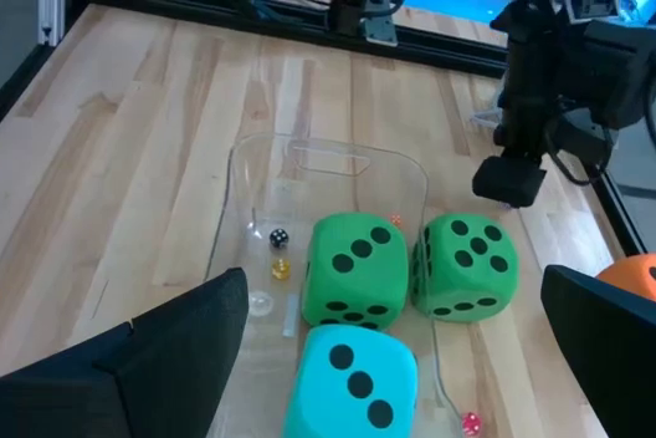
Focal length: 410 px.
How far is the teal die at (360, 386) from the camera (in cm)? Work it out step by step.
Real size ≈ 8.0 cm
Edges: (295, 386), (416, 386)
Apparent size = 416 − 295 = 121 px
Depth = focal length × real size / apparent size = 410 × 8.0 / 121 = 27.1 cm
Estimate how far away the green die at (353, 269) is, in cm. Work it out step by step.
Real size ≈ 7.7 cm
Edges: (308, 267), (406, 273)
Apparent size = √((406 − 308)² + (273 − 267)²) = 98 px
Depth = focal length × real size / apparent size = 410 × 7.7 / 98 = 32.2 cm
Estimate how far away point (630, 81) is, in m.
0.300
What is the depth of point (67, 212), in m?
0.374
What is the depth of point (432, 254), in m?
0.356
